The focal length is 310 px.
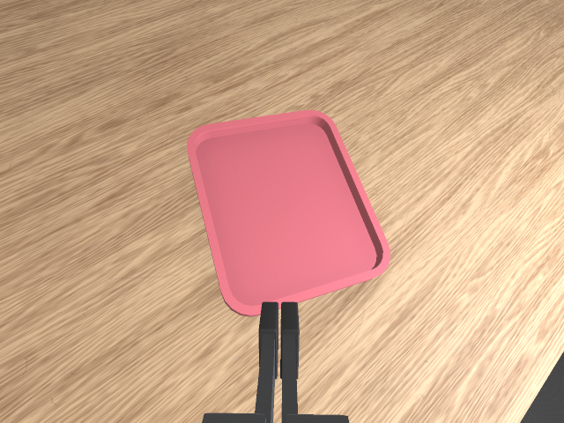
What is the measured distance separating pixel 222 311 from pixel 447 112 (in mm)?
344

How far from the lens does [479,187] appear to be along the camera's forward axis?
33.7 cm

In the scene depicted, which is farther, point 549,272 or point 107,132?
point 549,272

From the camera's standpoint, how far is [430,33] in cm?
42.9

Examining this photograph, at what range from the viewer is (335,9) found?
0.415 meters

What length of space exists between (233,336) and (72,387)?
0.111 meters

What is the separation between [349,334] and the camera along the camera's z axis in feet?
0.831

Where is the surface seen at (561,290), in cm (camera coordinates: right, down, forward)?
(27.6, 7.8, 30.3)

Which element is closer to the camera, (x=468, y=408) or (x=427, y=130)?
(x=468, y=408)

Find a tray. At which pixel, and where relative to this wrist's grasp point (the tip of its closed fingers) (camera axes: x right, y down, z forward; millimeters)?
(284, 210), offset (3, -44, 167)

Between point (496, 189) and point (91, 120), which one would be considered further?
point (496, 189)

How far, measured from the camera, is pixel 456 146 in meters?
0.355

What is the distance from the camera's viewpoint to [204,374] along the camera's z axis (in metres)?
0.225

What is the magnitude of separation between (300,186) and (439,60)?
0.934ft

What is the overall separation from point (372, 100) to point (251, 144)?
0.527 ft

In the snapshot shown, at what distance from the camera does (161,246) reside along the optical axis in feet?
0.839

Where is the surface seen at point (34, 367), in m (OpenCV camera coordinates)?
(-0.169, 0.106, 0.210)

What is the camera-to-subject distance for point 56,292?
0.230m
